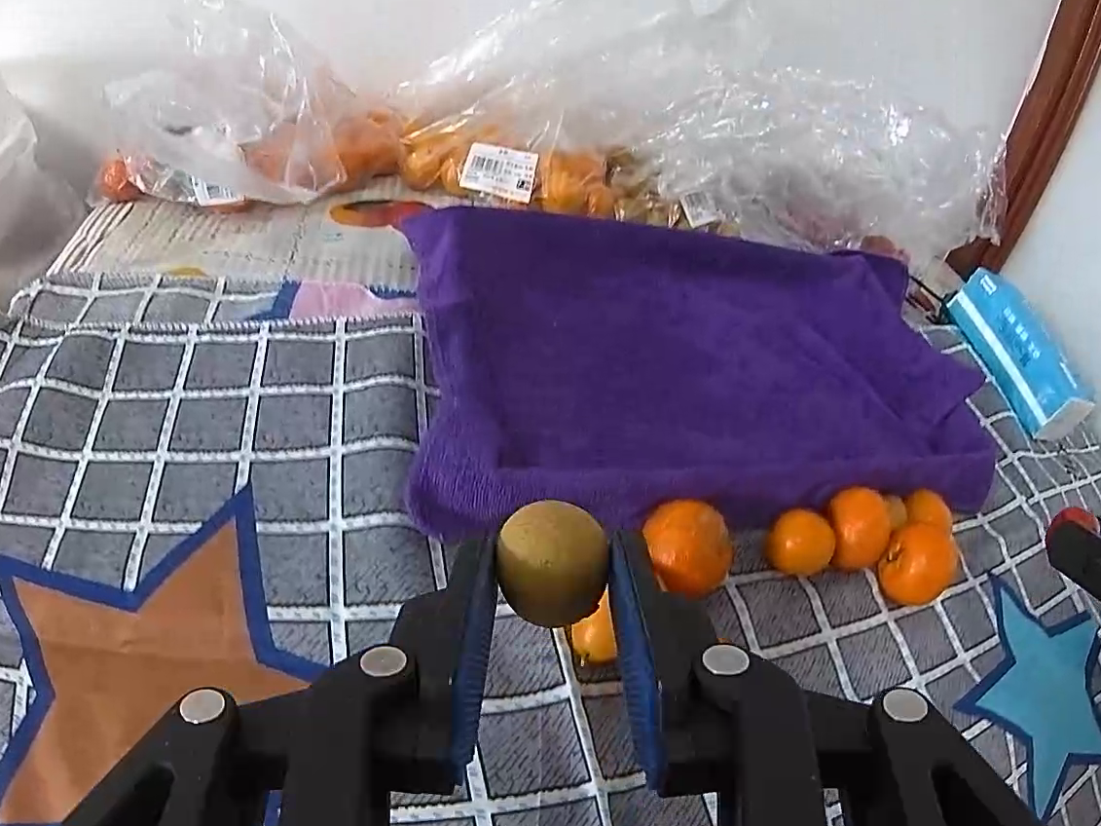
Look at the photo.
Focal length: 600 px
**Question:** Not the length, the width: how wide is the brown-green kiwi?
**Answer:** 0.8 inches

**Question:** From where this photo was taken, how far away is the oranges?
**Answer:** 9.8 inches

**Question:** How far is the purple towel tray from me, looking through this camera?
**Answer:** 13.8 inches

